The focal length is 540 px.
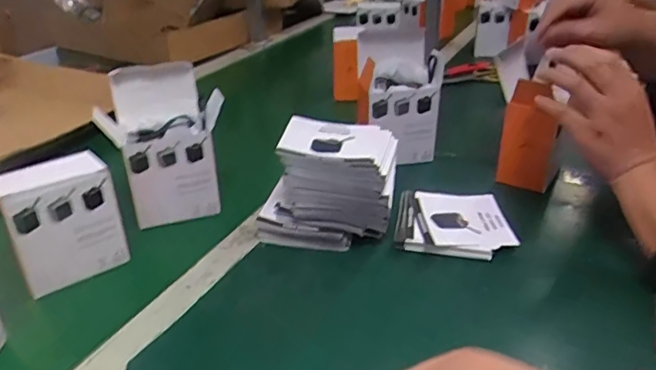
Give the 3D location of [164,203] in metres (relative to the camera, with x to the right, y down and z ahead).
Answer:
(-0.190, 0.021, 0.629)

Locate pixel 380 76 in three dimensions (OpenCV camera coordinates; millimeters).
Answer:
(72, -147, 737)

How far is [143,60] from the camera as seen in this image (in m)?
1.171

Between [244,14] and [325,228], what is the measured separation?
0.800 m

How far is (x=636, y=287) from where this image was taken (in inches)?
22.23

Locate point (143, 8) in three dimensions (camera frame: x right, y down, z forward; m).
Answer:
(-0.370, -0.355, 1.089)

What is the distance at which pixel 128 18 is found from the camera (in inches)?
44.17

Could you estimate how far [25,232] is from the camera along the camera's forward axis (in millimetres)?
508

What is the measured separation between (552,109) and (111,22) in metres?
0.944

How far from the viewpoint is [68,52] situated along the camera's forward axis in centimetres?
124.9

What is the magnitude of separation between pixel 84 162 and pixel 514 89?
0.479 meters

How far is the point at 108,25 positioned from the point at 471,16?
948 millimetres

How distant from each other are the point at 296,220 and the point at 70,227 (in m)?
0.227

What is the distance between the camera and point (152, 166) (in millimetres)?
607

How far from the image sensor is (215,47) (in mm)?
1173

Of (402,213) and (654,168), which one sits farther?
(402,213)

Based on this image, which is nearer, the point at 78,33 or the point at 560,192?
the point at 560,192

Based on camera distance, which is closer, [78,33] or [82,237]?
[82,237]

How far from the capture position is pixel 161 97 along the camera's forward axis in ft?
2.110

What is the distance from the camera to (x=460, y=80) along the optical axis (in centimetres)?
104.1

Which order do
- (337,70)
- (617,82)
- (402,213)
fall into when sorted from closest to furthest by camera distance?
(617,82) → (402,213) → (337,70)

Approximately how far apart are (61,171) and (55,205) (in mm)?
41

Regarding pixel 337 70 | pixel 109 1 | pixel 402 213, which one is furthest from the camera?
pixel 109 1
